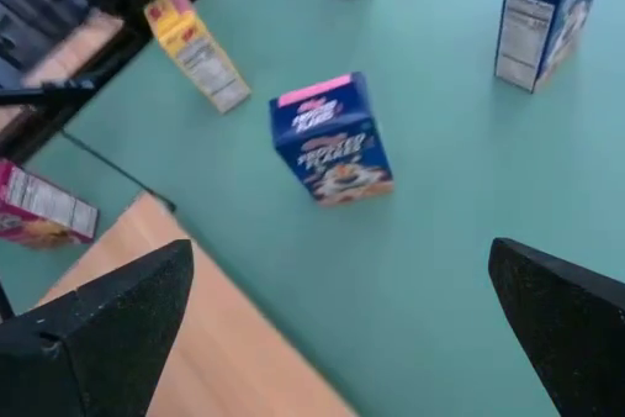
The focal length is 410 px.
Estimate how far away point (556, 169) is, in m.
0.34
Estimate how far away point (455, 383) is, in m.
0.30
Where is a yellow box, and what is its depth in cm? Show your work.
Pixel: (187, 42)
Edges: (178, 64), (214, 40)
Span in pixels = √((214 - 178)² + (64 - 40)²) = 43 px
Physical span ≈ 4.4 cm
Depth = focal length · physical span / span in pixels = 410 · 4.4 / 43 = 42.0 cm
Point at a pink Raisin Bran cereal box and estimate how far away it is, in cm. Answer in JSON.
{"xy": [1, 201], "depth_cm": 41.5}
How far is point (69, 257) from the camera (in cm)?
46.8
